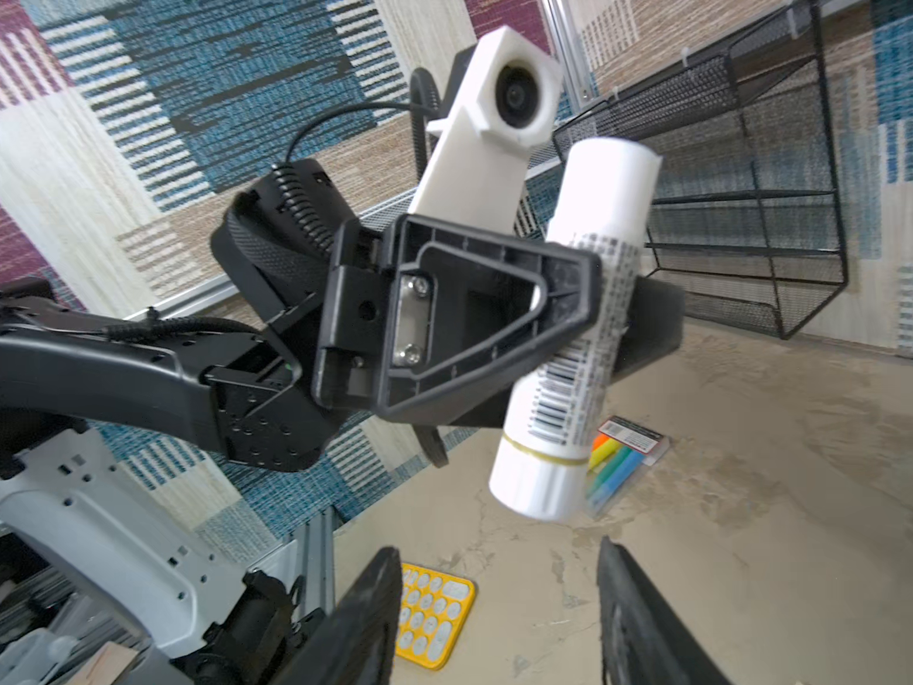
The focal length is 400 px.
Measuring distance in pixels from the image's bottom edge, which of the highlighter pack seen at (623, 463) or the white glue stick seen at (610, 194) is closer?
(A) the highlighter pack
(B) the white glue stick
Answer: (A) the highlighter pack
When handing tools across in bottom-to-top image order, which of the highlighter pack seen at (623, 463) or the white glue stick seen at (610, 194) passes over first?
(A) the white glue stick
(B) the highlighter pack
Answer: (B) the highlighter pack
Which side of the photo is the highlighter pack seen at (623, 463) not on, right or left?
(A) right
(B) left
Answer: (B) left
